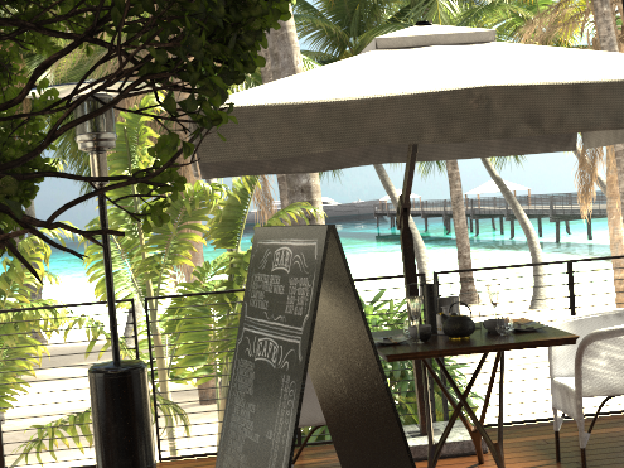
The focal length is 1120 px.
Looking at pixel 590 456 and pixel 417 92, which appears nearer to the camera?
pixel 417 92

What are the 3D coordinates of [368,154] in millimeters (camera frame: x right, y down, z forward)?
(346, -483, 6826)

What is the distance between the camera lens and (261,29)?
52.3 inches

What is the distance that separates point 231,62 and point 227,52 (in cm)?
5

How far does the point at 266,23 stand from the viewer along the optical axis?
134 cm

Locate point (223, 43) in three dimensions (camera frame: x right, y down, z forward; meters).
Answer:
(-0.10, -0.22, 1.32)

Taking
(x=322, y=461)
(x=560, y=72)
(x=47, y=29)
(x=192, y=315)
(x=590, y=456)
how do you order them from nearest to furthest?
(x=47, y=29) → (x=560, y=72) → (x=590, y=456) → (x=322, y=461) → (x=192, y=315)

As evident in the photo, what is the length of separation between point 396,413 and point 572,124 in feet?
4.85

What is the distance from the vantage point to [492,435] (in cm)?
663

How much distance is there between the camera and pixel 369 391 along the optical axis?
3.92 metres

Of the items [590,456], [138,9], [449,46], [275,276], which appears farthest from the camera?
[590,456]

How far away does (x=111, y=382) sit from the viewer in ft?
18.6

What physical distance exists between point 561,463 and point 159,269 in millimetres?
8015

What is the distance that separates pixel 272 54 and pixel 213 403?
9.28 m

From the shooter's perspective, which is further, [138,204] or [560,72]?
[138,204]

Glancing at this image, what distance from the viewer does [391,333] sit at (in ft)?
19.3

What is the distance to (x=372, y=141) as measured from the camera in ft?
14.5

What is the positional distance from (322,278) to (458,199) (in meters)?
31.6

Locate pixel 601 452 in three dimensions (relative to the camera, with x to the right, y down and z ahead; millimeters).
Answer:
(1571, 1181, 6002)

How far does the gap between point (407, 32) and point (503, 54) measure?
0.56 metres

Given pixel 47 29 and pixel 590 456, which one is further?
pixel 590 456

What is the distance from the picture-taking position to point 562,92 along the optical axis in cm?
449

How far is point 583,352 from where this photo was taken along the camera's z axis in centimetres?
537
